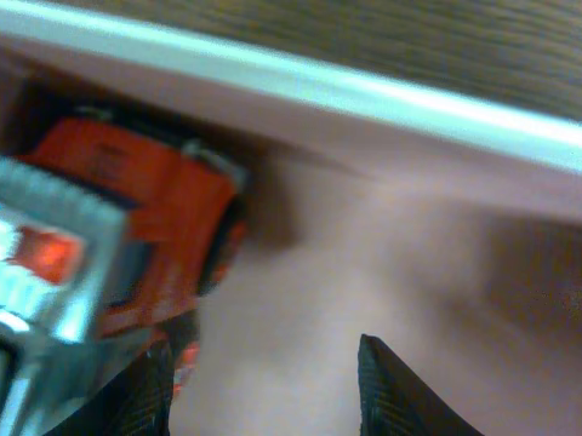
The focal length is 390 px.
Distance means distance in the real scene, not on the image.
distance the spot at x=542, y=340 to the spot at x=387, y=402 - 9 cm.
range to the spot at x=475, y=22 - 13 cm.
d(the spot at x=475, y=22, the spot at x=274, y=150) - 8 cm.
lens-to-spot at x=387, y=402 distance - 7 cm.
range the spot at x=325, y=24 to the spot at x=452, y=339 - 12 cm.
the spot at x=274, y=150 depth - 14 cm.
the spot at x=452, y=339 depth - 14 cm.
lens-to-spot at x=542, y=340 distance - 13 cm.
